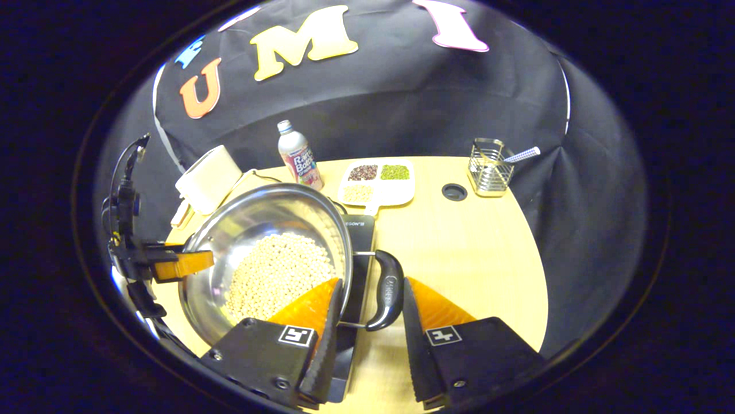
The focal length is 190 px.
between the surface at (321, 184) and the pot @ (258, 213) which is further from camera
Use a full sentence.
From the camera's viewpoint, the farther of the surface at (321, 184) and the pot @ (258, 213) is the surface at (321, 184).
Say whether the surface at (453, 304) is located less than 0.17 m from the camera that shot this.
yes
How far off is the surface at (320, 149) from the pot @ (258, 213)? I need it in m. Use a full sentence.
In the real scene, the pot @ (258, 213) and the surface at (320, 149) are separated by 0.419 m, point to point.
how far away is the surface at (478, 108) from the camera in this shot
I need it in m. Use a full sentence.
Measured from the camera, the surface at (478, 108) is 0.362 m away.
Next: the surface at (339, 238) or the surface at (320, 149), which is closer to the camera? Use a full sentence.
In the comparison between the surface at (339, 238) and the surface at (320, 149), the closer to the camera is the surface at (339, 238).
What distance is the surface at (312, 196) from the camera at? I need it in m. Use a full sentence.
In camera coordinates, the surface at (312, 196) has a depth of 0.199 m.
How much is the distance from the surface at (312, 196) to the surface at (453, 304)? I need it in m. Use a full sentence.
Between the surface at (312, 196) and the surface at (453, 304), the distance is 0.178 m.
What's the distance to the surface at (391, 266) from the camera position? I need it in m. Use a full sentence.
Looking through the camera, the surface at (391, 266) is about 0.143 m away.
